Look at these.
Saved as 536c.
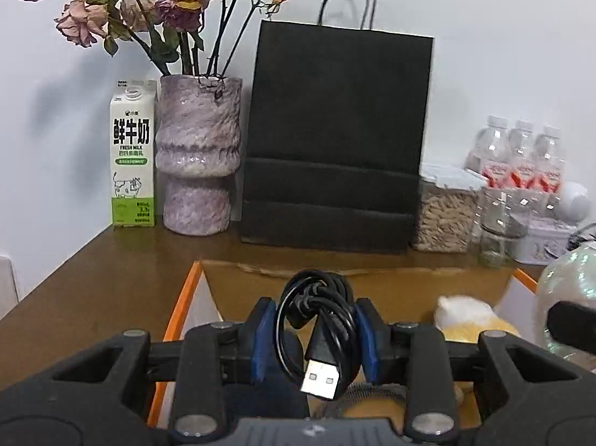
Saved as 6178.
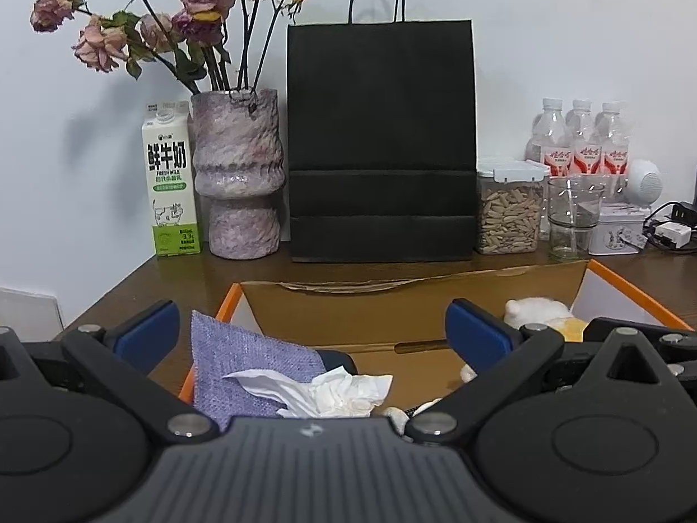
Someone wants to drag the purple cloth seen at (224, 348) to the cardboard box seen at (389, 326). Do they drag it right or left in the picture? Right
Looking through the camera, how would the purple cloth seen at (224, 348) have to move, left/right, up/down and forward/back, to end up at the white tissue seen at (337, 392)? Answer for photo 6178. Right: 6.8 centimeters, down: 1.9 centimeters and back: 2.0 centimeters
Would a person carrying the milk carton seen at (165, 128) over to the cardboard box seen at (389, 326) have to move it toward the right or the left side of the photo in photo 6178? Right
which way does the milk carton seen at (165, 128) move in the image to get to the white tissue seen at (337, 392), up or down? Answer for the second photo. Down
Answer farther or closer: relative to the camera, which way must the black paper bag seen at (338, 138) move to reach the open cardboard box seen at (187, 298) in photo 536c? Closer
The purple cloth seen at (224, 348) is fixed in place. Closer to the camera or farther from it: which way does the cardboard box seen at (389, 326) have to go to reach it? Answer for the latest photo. Closer
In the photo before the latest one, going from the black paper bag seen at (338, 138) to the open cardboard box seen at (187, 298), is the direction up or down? Down
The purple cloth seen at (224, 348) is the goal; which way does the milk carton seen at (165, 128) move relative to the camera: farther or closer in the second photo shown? Closer
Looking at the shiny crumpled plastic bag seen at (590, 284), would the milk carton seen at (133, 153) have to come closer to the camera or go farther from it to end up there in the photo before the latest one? Closer
